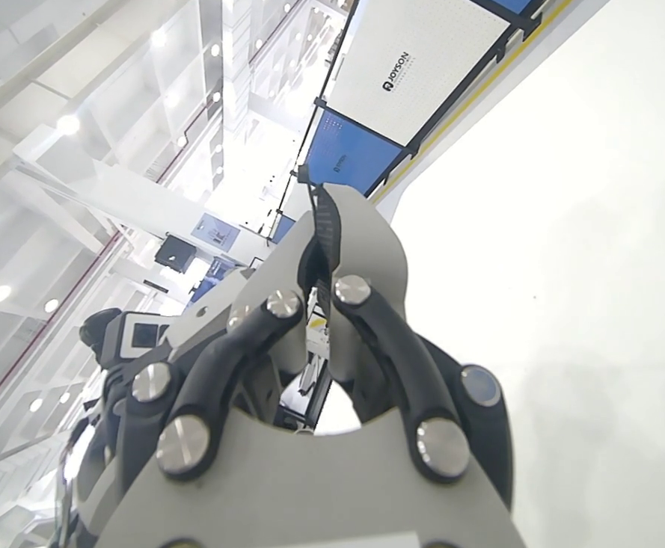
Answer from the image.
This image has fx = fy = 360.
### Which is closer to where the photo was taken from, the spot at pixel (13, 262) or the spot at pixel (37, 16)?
The spot at pixel (37, 16)

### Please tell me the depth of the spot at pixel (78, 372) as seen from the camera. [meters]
About 8.00 m

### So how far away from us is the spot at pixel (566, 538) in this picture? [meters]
About 0.18 m

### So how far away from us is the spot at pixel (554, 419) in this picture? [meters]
About 0.21 m

